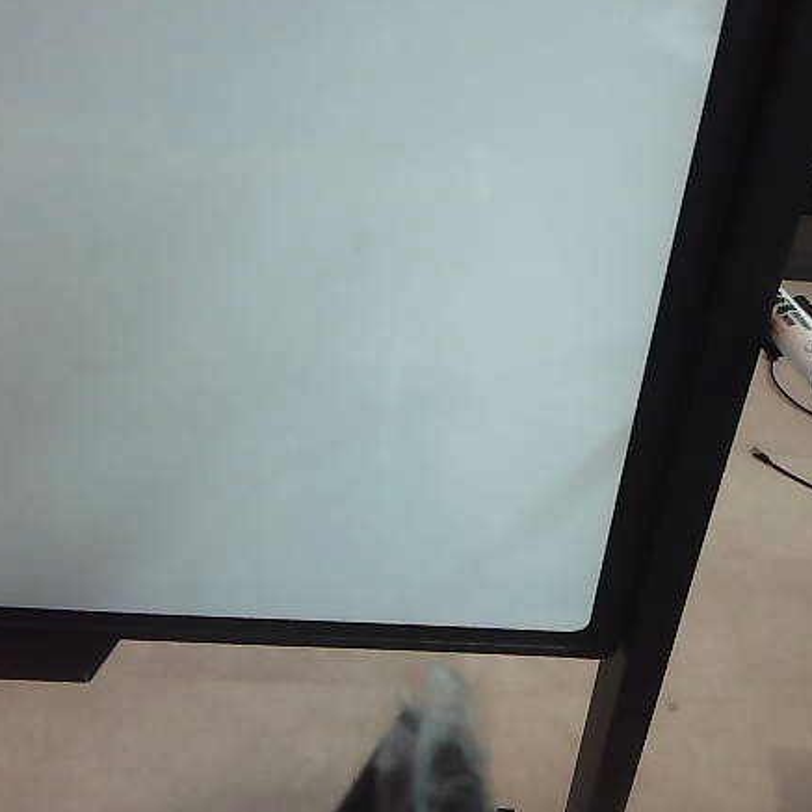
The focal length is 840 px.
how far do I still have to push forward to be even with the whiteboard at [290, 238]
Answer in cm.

The whiteboard at [290, 238]: 20.7 cm.

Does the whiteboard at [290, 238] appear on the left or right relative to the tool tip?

Left for the whiteboard at [290, 238].

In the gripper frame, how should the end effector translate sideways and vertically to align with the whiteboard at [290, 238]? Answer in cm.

The gripper should go 6.8 cm left and 2.3 cm down.

